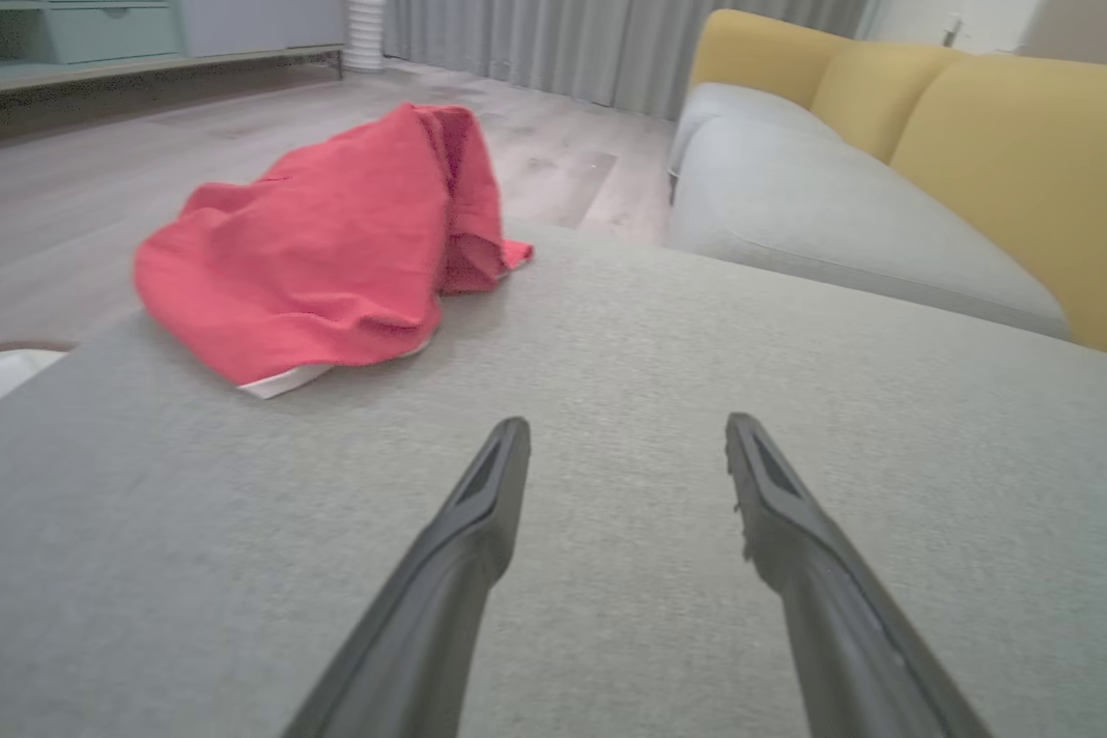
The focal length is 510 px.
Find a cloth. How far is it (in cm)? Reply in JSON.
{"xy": [295, 273], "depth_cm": 24.8}
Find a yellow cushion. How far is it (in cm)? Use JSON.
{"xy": [880, 76], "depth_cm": 171.8}
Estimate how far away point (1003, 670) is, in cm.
19.6
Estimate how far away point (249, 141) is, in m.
1.596
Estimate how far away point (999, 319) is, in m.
0.693
